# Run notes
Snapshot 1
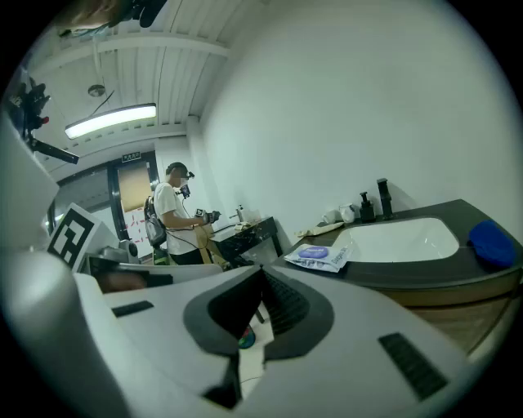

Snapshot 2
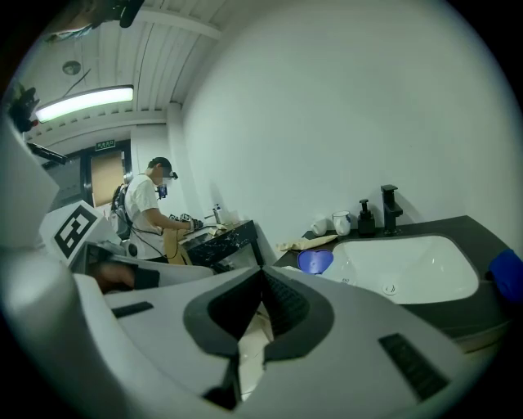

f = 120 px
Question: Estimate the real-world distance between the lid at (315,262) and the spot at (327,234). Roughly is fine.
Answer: 27 cm.

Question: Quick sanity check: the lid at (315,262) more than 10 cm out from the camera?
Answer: Yes.

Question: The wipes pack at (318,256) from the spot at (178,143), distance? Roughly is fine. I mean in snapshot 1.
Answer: 252 cm.

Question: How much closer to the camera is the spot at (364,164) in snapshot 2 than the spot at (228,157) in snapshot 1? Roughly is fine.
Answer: 97 cm.

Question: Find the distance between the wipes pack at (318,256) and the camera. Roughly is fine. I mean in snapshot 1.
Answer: 35 cm.

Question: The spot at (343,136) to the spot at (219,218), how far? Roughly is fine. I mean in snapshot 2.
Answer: 110 cm.

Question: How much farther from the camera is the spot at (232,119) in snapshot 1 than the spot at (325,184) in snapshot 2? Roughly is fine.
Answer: 61 cm.

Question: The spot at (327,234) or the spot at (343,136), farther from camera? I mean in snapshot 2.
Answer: The spot at (327,234).

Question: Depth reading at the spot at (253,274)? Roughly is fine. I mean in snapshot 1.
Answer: 9 cm.

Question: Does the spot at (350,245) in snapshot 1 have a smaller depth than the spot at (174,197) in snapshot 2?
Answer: Yes.

